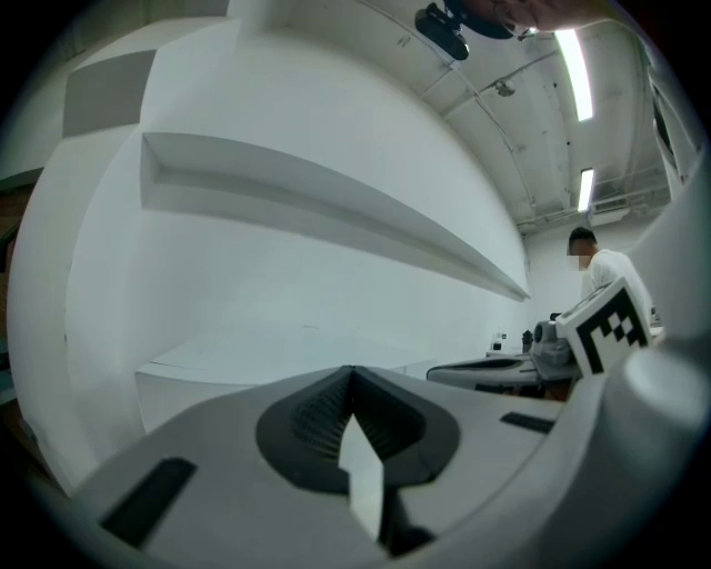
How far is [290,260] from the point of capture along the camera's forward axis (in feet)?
1.63

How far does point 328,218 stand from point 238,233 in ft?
1.00

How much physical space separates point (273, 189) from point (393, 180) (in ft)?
1.37

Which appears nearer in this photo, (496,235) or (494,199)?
(496,235)

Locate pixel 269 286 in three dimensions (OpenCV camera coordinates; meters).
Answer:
(-0.248, 0.006, 0.456)

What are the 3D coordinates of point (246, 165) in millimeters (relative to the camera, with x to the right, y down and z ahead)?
(-317, -348, 376)

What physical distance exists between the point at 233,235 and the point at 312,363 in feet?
1.50

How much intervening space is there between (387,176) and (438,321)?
0.76m

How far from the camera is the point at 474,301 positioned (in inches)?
45.57

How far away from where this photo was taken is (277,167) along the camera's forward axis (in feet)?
1.32

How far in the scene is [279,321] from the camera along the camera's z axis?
1.501ft

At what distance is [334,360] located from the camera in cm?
52.7

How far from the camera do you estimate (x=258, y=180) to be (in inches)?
17.71

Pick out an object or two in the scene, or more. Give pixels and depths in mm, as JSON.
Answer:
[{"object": "long white shelf", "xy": [332, 211], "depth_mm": 592}]

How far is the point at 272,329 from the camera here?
444 mm

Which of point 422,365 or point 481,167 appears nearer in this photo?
point 422,365

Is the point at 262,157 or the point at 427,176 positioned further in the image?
the point at 427,176

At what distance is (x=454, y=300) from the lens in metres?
0.98
